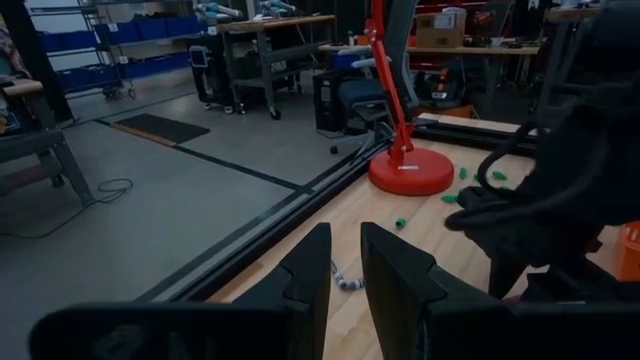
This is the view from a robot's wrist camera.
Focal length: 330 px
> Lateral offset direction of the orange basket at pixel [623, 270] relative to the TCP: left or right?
Hmm, right.
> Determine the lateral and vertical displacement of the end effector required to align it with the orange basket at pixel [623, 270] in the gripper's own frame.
Move 30.6 cm right and 14.6 cm down.
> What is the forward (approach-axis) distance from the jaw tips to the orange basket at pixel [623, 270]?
Estimated 19.0 cm.
